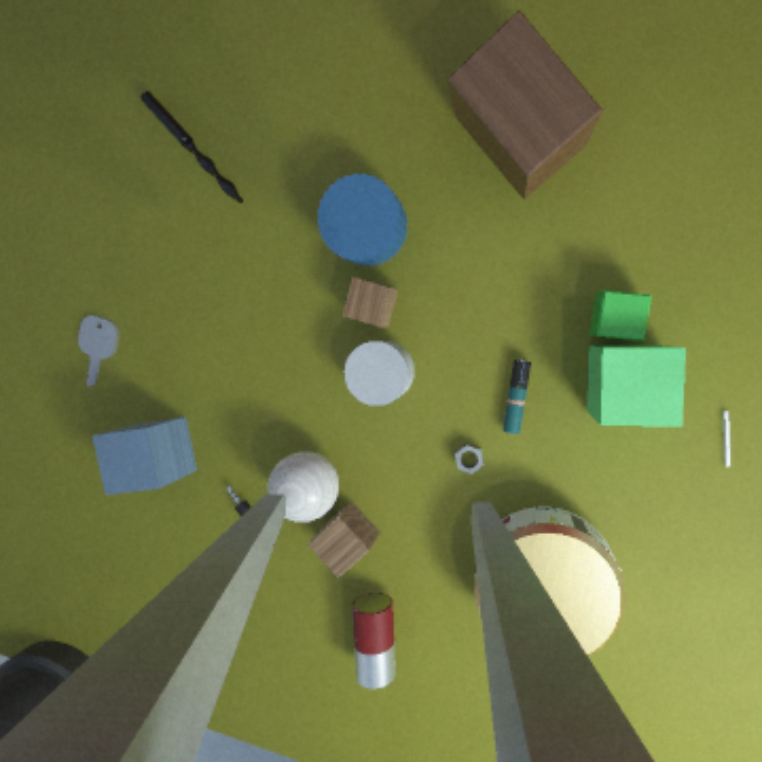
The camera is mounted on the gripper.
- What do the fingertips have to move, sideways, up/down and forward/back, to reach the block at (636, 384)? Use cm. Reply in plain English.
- That's 12.4cm right, 0.4cm up and 10.2cm forward.
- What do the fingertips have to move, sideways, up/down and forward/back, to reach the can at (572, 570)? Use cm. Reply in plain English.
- That's 9.7cm right, 10.1cm down and 8.6cm forward.
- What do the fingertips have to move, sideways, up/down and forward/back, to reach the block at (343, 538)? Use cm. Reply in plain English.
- That's 3.5cm left, 10.0cm down and 11.4cm forward.
